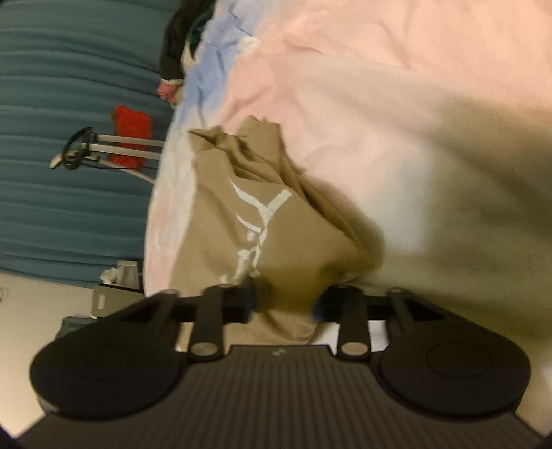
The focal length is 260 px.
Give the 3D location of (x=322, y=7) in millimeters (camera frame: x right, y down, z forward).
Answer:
(37, -188, 170)

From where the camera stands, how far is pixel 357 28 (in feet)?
0.457

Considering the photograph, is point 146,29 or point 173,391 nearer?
point 173,391

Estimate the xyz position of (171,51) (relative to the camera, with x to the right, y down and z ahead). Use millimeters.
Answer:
(-498, -757, 920)

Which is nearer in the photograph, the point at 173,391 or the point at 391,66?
the point at 173,391

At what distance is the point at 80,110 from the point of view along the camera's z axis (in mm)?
1074

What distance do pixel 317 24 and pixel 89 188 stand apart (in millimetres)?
1778

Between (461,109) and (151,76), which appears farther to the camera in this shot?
(151,76)

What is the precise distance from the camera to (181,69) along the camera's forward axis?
978 millimetres

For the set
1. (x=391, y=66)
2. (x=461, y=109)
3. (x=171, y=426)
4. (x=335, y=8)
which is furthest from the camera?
(x=335, y=8)

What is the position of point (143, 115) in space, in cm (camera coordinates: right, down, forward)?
(-66.8, -49.5, 104.7)

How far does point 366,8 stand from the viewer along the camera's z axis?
0.436 ft

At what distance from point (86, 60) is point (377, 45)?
5.275ft

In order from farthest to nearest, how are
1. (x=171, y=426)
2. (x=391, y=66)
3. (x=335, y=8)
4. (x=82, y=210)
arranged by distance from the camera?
1. (x=82, y=210)
2. (x=335, y=8)
3. (x=391, y=66)
4. (x=171, y=426)

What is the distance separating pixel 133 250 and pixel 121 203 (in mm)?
410

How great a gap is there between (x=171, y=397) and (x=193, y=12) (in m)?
1.287

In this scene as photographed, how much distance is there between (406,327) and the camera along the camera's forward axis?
0.063 metres

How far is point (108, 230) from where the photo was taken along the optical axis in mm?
1576

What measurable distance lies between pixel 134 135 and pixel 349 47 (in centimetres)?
122.1

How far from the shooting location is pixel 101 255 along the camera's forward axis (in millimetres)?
1615

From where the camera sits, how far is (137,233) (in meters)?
1.701

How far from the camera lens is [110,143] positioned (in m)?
0.982

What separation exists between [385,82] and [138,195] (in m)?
1.783
